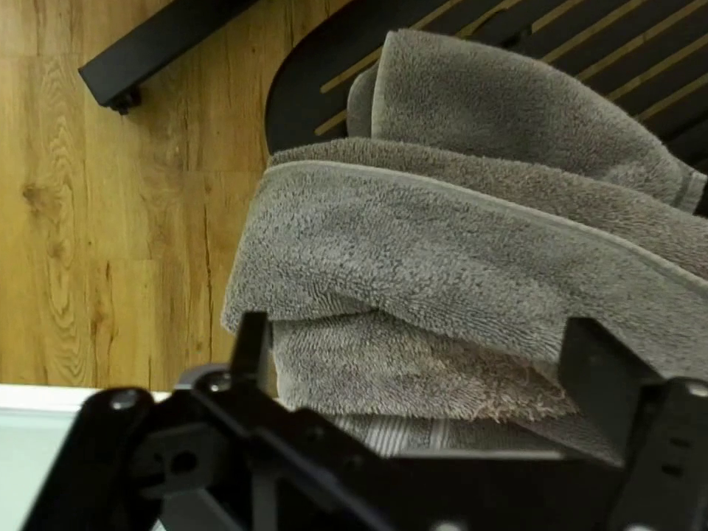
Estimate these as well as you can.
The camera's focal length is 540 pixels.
(1) How far away from the viewer does the towel at (437, 251) sit? Report lengths in millimeters.
Solution: ~282 millimetres
(2) How far away does the point at (200, 410) sit from the point where this was shot? Report lengths in millimeters.
Solution: ~108 millimetres
